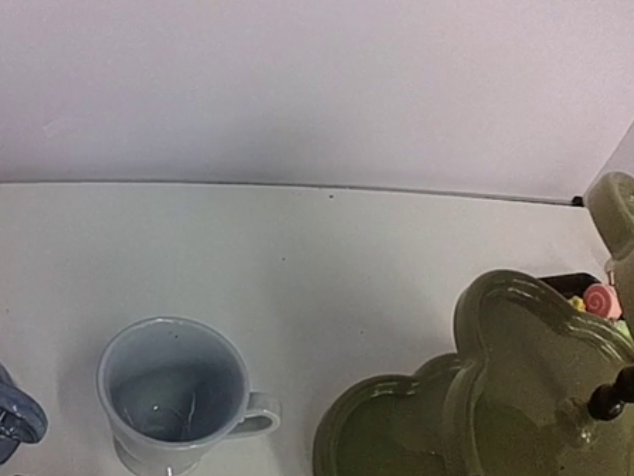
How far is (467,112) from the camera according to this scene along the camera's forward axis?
0.644 metres

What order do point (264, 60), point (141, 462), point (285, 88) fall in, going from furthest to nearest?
point (285, 88) → point (264, 60) → point (141, 462)

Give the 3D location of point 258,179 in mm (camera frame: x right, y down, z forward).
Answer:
(-72, -74, 600)

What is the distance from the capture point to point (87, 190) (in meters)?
0.472

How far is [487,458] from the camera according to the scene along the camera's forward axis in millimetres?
231

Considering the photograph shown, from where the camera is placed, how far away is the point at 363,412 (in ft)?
1.256

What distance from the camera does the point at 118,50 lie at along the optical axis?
0.415m

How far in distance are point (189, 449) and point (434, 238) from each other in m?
0.457

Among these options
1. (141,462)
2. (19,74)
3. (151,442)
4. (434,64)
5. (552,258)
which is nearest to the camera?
(151,442)

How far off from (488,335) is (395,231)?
0.302 metres

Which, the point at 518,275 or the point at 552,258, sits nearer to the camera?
the point at 518,275

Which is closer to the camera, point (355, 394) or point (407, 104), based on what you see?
point (355, 394)

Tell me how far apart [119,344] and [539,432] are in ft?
0.846

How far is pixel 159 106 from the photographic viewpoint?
0.477m

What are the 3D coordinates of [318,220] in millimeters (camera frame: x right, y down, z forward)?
(2, -20, 561)

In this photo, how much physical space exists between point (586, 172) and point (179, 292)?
0.828 metres

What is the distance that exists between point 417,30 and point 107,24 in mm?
338

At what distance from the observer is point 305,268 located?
49.6 cm

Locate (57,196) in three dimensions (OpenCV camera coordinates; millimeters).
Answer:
(-268, -46, 452)

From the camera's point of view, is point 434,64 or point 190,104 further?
point 434,64

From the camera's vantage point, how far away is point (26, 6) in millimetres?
346

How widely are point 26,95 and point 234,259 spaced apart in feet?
0.890

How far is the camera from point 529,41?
23.14 inches
